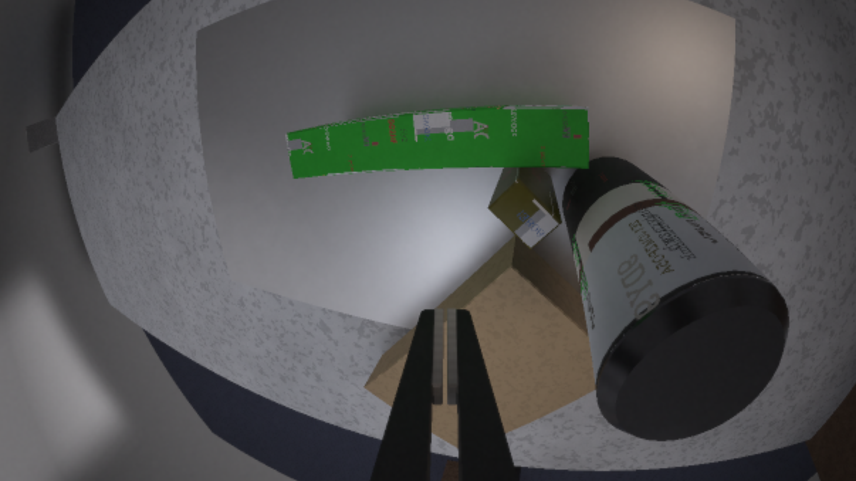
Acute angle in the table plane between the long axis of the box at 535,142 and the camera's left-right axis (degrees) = 6 degrees
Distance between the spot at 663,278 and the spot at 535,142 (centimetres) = 7.3 centimeters
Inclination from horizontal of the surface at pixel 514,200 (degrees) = 0 degrees
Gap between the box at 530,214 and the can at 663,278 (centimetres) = 0.9 centimeters
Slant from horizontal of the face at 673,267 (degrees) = 90 degrees
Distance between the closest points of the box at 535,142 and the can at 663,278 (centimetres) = 1.1 centimeters
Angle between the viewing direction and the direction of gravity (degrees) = 30 degrees
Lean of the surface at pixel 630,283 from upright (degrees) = 0 degrees
